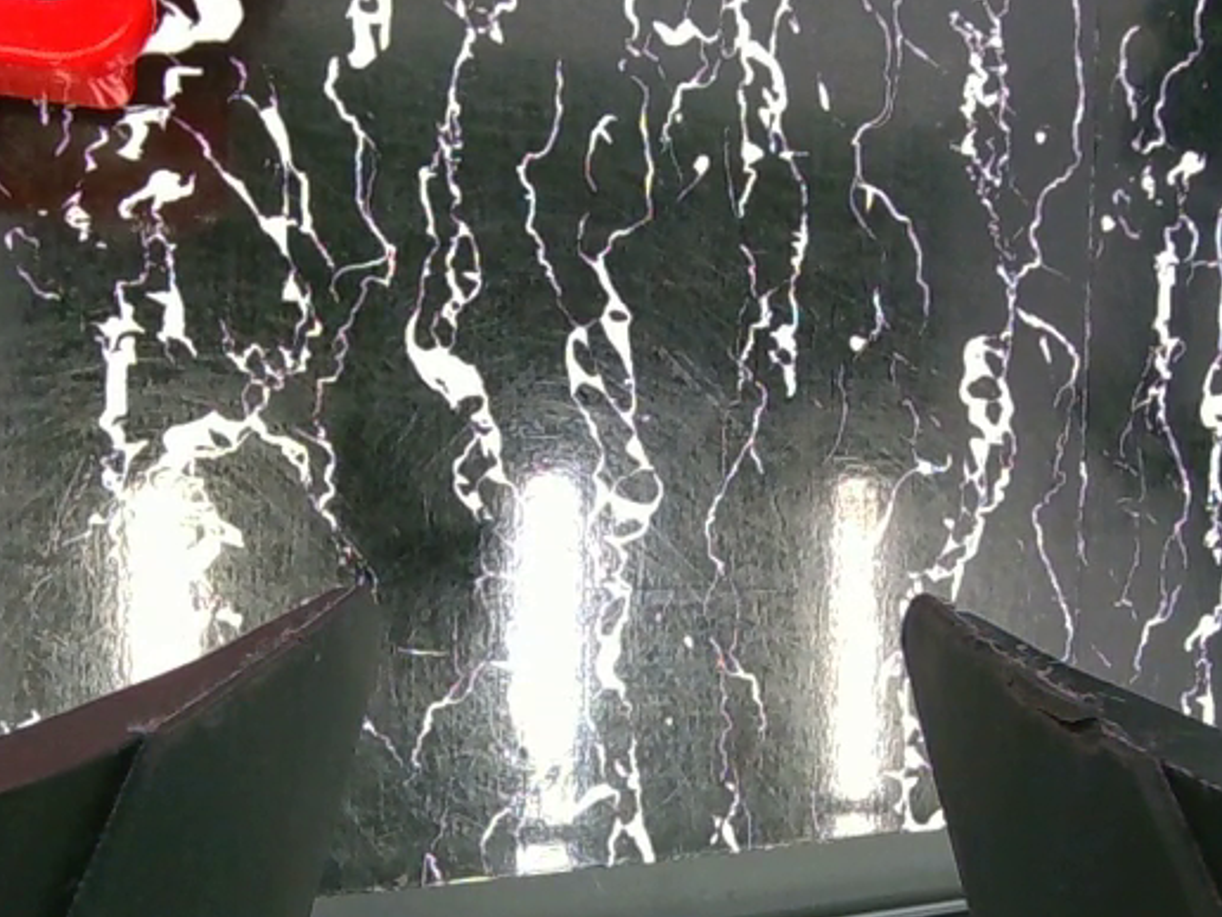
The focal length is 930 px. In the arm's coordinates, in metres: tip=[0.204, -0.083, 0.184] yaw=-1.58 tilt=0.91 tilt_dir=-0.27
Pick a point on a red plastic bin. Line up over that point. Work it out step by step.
Red plastic bin: at (67, 48)
Where the gripper would land: (483, 556)
Error right in the image ≈ -0.107 m
Error up in the image ≈ 0.120 m
Image right, in the arm's axes = (cos(yaw), sin(yaw)) = (cos(-1.58), sin(-1.58)) = (-0.009, -1.000)
Image up, in the arm's axes = (-sin(yaw), cos(yaw)) = (1.000, -0.009)
Move = error right × image right + error up × image up = -0.107 × (-0.009, -1.000) + 0.120 × (1.000, -0.009) = (0.121, 0.106) m
Goal = tip + move = (0.204, -0.083) + (0.121, 0.106) = (0.325, 0.023) m
Length of the move = √(0.121² + 0.106²) = 0.161 m
Lined up already (within 0.02 m)? 0.161 ≥ 0.02, so no
